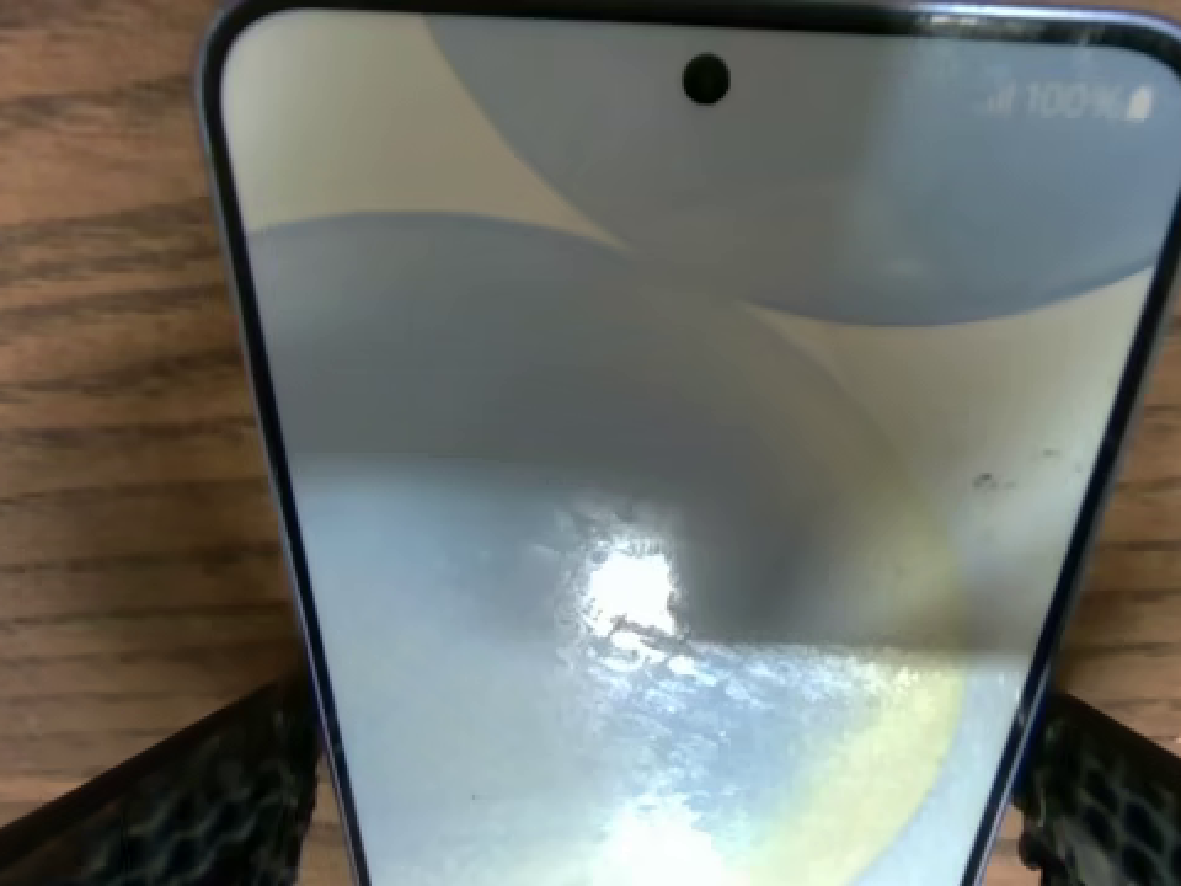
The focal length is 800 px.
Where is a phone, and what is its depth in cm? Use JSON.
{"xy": [707, 269], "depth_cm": 6.4}
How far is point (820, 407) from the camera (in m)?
0.070
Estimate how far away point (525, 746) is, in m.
0.088
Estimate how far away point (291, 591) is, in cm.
8.7
